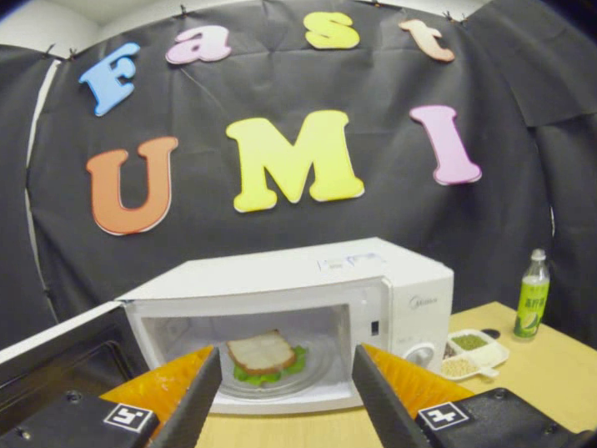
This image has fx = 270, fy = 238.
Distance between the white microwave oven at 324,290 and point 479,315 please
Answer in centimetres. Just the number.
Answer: 56.8
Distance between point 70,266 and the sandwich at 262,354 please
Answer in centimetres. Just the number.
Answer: 62.0
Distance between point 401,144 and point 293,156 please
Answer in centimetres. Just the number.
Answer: 32.0
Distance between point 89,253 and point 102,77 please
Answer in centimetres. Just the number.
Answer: 66.7
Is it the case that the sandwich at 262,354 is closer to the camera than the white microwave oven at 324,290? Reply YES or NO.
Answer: NO.
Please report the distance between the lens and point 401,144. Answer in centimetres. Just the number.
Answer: 71.7
